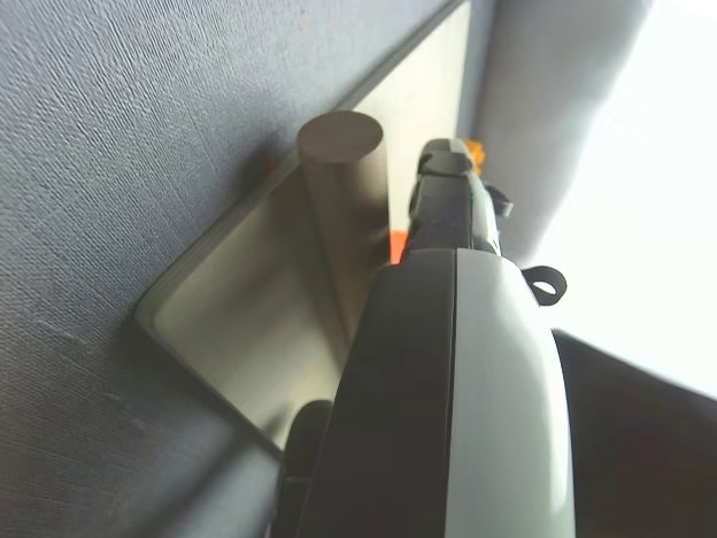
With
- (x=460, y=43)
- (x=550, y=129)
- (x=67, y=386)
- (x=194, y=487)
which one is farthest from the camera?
(x=550, y=129)

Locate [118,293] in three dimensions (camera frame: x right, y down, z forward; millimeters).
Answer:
(-56, 6, 90)

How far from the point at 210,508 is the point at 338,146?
0.162 meters

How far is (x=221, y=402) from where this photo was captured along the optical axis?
5.53 inches

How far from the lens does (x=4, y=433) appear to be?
0.077 metres

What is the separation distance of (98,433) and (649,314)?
53.1 cm

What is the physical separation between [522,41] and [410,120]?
16.3 centimetres

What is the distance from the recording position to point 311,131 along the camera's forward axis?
0.327 ft

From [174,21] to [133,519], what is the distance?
0.471ft

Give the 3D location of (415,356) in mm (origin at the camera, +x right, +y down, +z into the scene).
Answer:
(10, 15, 63)

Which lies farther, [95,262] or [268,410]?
[268,410]

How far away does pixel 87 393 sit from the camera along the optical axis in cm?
9.1

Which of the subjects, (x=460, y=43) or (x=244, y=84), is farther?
(x=460, y=43)

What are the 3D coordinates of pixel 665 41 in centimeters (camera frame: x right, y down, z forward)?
(21.0, -15.7, 23.6)

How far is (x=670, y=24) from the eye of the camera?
22.8 cm

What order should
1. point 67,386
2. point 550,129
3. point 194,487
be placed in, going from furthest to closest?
point 550,129 → point 194,487 → point 67,386

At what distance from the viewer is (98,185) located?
0.078 m

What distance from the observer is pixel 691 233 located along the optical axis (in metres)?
0.328

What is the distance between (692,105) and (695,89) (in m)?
0.012

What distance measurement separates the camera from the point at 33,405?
3.19 inches

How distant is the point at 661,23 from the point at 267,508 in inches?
15.66

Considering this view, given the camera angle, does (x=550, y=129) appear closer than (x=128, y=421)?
No

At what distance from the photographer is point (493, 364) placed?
0.060 m
